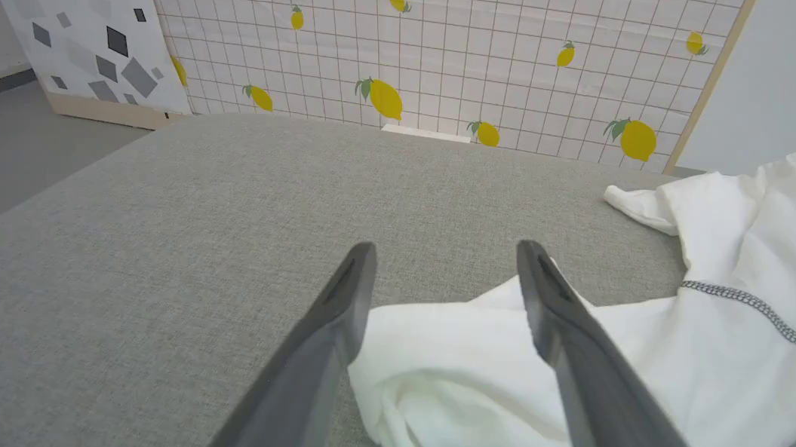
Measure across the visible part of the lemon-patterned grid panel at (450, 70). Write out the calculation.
Real size: about 124.8 cm
Endpoints: (185, 70), (713, 70)
Size in pixels = 713 - 185 = 528 px
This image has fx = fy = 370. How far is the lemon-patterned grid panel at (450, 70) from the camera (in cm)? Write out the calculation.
Distance = focal length * real size / size in pixels = 370 * 124.8 / 528 = 87.5 cm
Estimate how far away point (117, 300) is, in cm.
20.6
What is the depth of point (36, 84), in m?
1.388
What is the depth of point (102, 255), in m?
0.235
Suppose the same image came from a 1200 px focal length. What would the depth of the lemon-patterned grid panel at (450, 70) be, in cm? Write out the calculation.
Distance = focal length * real size / size in pixels = 1200 * 124.8 / 528 = 283.6 cm
